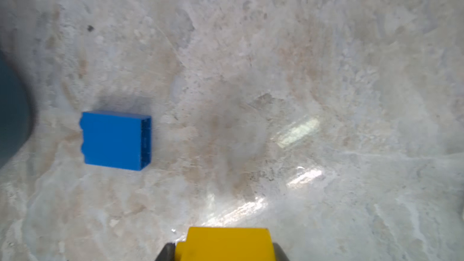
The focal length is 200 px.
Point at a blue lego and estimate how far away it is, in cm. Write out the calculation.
Position in the image: (116, 145)
Opposite edges: (112, 167), (118, 112)
Apparent span = sqrt((118 - 112)^2 + (167 - 112)^2) = 55 px
Actual span ≈ 3.3 cm
Distance = focal length * actual span / apparent span = 200 * 3.3 / 55 = 12.0 cm
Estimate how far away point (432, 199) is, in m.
0.13
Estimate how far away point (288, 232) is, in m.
0.14
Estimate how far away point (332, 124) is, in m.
0.12
